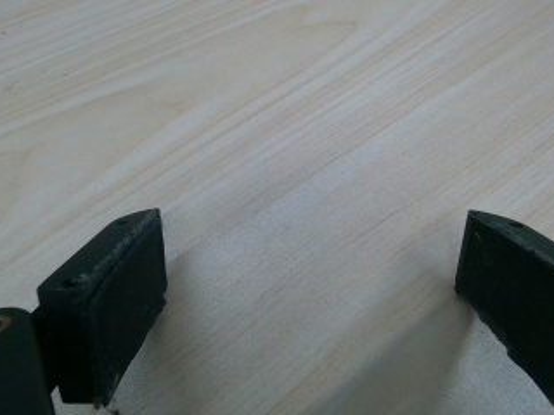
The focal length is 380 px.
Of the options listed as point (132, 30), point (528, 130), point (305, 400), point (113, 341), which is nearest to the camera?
point (113, 341)

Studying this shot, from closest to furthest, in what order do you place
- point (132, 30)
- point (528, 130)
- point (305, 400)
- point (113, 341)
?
point (113, 341) < point (305, 400) < point (528, 130) < point (132, 30)

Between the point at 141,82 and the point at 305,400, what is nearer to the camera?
the point at 305,400

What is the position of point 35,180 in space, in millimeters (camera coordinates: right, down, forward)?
(-81, -9, 125)

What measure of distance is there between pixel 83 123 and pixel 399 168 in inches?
4.42

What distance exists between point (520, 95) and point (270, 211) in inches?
4.11

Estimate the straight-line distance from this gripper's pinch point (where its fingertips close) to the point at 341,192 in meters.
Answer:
0.018

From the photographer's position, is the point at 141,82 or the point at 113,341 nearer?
the point at 113,341

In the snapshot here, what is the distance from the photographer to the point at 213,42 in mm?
154

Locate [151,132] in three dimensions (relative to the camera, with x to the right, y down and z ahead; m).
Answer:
(-0.045, -0.027, 0.133)

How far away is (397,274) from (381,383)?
0.099 feet

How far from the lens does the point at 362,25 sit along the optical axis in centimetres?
15.7

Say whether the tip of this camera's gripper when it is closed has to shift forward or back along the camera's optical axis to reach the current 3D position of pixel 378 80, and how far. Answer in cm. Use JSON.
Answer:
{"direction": "forward", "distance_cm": 3.0}

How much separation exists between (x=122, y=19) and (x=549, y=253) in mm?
173

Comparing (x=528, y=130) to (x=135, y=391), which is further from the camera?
(x=528, y=130)

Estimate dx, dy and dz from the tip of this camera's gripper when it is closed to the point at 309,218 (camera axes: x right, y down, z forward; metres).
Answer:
(0.000, -0.004, 0.004)

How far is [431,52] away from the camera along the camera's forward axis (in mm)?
150

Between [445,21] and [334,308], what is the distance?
0.132 metres

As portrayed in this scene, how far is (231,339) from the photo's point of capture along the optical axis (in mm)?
102

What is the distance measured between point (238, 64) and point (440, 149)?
0.270 ft

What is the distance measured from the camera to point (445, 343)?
10.1 cm

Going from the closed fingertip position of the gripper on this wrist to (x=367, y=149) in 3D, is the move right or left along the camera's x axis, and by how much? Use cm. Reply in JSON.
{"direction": "right", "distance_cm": 2.1}

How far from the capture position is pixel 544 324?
0.068 meters

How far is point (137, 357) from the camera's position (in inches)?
3.98

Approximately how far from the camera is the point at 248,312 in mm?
106

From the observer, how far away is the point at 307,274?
11.0cm

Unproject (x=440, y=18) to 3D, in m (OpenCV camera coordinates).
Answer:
(0.070, -0.081, 0.159)
